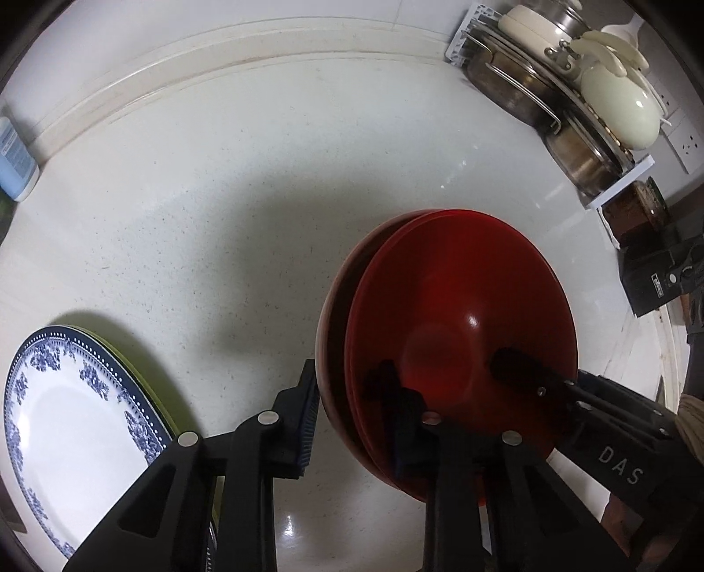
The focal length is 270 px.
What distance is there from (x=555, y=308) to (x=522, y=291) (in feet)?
0.067

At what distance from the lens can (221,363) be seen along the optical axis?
13.7 cm

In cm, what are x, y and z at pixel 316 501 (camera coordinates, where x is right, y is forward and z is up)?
(-1.9, 12.2, -11.7)

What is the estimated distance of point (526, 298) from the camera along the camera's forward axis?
4.68 inches

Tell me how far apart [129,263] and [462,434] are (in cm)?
20.8

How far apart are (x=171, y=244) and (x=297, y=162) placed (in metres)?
0.113

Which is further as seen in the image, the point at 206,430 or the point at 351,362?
the point at 206,430

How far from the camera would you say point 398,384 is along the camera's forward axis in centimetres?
9.5

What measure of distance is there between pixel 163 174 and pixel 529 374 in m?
0.279

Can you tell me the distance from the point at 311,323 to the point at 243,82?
11.31 inches

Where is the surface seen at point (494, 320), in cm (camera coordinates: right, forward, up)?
(8.1, 13.4, -1.2)

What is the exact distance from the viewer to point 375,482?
0.434ft

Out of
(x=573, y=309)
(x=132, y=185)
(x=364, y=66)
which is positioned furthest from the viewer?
(x=364, y=66)

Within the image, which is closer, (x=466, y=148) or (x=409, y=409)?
(x=409, y=409)

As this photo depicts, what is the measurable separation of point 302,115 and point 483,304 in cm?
22.4

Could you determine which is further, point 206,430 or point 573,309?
point 573,309

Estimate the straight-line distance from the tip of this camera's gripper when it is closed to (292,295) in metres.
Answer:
0.056

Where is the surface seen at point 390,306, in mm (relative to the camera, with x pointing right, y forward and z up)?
(19, 125, -4)

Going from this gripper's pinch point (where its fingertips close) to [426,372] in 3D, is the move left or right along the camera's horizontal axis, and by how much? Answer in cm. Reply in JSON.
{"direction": "right", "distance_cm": 4.1}

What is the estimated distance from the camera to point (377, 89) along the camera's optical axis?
25.1 cm

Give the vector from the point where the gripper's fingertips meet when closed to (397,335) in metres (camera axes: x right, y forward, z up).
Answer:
(0.025, 0.003, 0.016)

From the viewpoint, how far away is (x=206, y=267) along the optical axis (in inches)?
5.94

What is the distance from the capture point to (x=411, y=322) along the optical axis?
0.137 metres

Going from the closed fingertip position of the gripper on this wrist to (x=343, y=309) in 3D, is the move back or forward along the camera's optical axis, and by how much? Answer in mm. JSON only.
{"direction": "back", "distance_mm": 44}

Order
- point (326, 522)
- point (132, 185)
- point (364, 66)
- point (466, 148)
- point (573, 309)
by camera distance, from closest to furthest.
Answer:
1. point (326, 522)
2. point (132, 185)
3. point (573, 309)
4. point (466, 148)
5. point (364, 66)

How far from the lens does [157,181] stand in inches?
6.35

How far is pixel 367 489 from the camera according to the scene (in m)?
0.130
